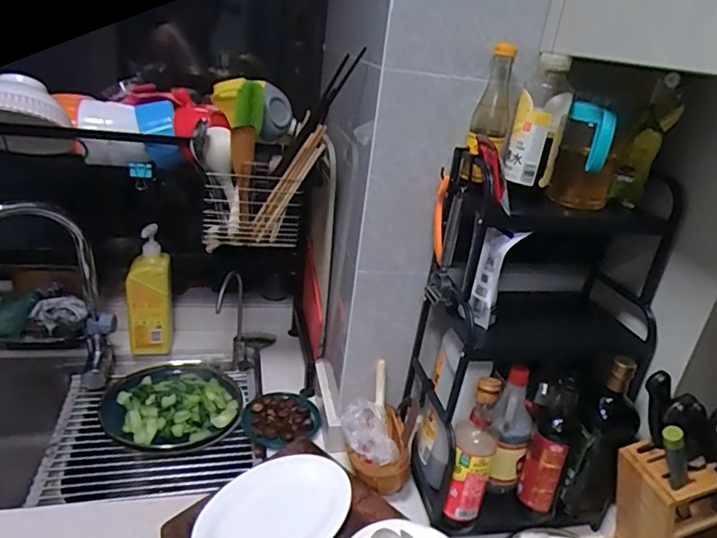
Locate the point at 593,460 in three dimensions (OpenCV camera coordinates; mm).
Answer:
(356, 290, 812)

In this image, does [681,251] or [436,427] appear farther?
[436,427]

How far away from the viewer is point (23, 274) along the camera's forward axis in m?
1.13

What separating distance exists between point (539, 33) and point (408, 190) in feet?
0.93

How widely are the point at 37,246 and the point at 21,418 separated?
38.7 cm

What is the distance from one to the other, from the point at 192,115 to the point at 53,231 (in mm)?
350

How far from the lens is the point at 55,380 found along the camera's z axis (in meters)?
1.14

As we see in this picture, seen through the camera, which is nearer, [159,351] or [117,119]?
[117,119]

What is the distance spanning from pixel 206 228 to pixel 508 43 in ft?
1.82

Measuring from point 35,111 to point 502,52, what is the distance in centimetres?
72.1

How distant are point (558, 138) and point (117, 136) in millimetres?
698

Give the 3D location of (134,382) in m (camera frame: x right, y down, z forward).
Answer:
(-0.452, 0.228, 1.080)

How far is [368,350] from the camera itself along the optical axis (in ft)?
3.11

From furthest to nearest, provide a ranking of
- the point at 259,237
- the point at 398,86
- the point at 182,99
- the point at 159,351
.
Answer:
the point at 159,351
the point at 182,99
the point at 259,237
the point at 398,86

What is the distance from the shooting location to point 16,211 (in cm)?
91.2

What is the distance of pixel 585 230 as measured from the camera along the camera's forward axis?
0.80 metres

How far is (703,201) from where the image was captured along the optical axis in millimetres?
722

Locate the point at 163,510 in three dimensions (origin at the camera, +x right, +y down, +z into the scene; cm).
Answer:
(-29.1, 36.1, 80.3)

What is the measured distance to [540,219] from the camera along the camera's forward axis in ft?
2.36

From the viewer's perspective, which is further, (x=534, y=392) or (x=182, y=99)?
(x=182, y=99)

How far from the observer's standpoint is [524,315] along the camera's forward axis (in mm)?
872

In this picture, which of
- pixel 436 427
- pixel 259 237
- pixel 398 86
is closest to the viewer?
pixel 398 86

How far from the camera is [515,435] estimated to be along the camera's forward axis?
833 millimetres
